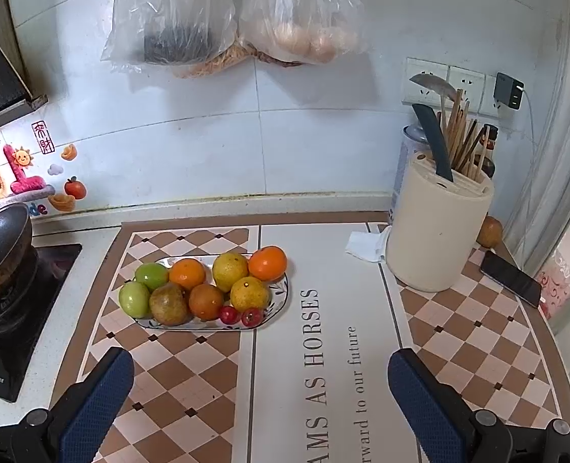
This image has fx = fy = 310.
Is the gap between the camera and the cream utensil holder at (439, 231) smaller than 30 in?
yep
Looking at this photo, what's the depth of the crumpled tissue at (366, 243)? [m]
Close to 0.592 m.
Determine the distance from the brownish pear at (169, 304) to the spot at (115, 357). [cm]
Looks like 36.0 cm.
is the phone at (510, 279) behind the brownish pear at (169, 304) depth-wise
yep
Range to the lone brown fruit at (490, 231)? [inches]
Maybe 22.3 in.
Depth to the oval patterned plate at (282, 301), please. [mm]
Estimated at 477 mm.
